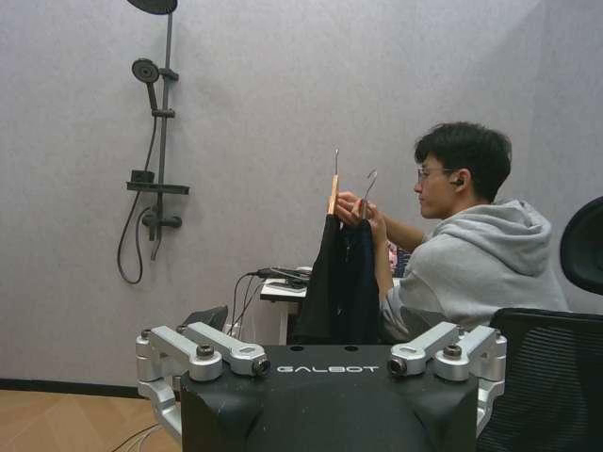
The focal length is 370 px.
[INFO] the spot at pixel (83,232) distance from lens: 1.9 meters
[INFO] the spot at pixel (558,168) z-depth: 1.6 meters
[INFO] depth to the spot at pixel (209,223): 1.9 meters
[INFO] depth of the spot at pixel (268,333): 1.9 meters
[INFO] camera-to-spot at pixel (344,133) distance: 1.8 meters
[INFO] the spot at pixel (268,17) camera range: 1.8 meters
[INFO] the spot at pixel (342,132) z distance from camera: 1.8 meters
